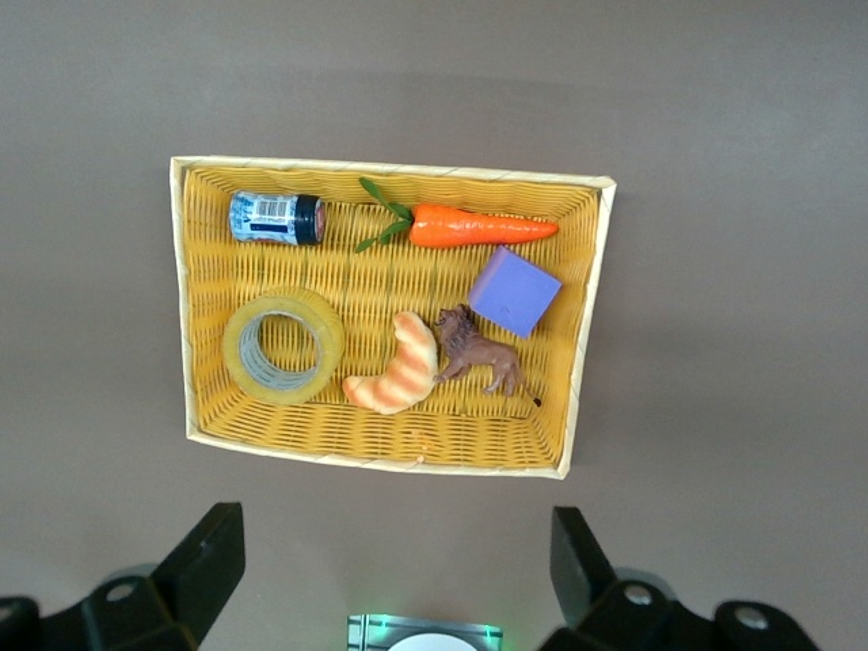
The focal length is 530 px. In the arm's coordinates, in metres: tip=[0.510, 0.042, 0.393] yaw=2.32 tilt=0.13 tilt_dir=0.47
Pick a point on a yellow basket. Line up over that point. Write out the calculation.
Yellow basket: at (393, 170)
Spot straight below the gripper: (436, 295)
Error right in the image: about -0.034 m
Error up in the image: about 0.122 m
Image right, in the arm's axes = (cos(yaw), sin(yaw)) = (cos(2.32), sin(2.32)) = (-0.681, 0.732)
Image up, in the arm's axes = (-sin(yaw), cos(yaw)) = (-0.732, -0.681)
Move = error right * image right + error up * image up = -0.034 * (-0.681, 0.732) + 0.122 * (-0.732, -0.681) = (-0.066, -0.108) m
New position = tip + move = (0.510, 0.042) + (-0.066, -0.108) = (0.444, -0.066) m
Distance to move = sqrt((-0.066)^2 + (-0.108)^2) = 0.127 m
Lined up before the move (within 0.02 m)? 0.127 >= 0.02, so no
